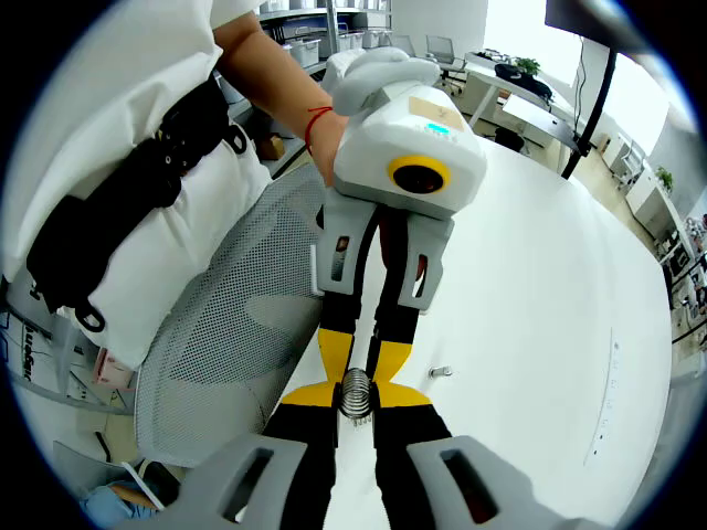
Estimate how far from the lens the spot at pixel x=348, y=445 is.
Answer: 239 millimetres
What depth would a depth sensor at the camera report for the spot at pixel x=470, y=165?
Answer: 82 millimetres
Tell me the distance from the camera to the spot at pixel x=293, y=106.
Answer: 170 millimetres
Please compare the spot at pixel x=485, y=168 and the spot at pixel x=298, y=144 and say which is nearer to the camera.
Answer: the spot at pixel x=485, y=168
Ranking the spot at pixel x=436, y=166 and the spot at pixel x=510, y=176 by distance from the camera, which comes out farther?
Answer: the spot at pixel x=510, y=176
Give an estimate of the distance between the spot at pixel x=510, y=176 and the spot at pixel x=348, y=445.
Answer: 640 millimetres
